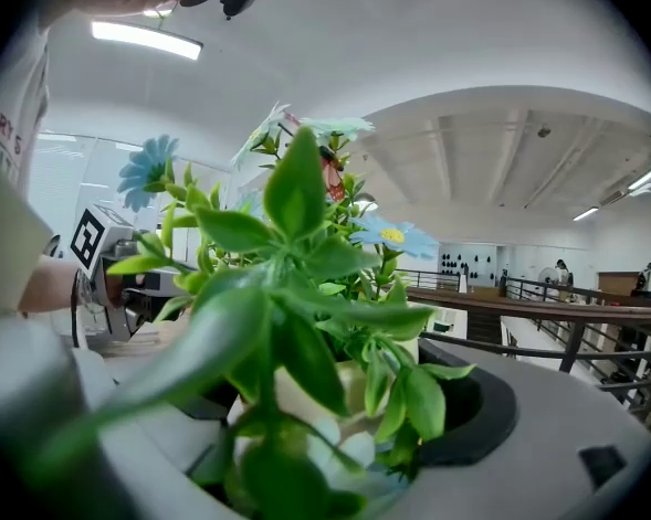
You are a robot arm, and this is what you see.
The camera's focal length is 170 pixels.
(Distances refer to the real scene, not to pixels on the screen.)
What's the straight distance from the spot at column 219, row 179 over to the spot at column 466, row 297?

About 308.3 centimeters.

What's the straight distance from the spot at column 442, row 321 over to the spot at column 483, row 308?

About 582.9 centimeters.

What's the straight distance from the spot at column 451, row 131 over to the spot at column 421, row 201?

About 325.0 centimeters.

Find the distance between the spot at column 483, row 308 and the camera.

Maybe 54.0 centimeters.

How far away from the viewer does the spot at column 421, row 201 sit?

525.8 centimeters.

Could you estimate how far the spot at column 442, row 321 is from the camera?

488.2 centimeters or so.

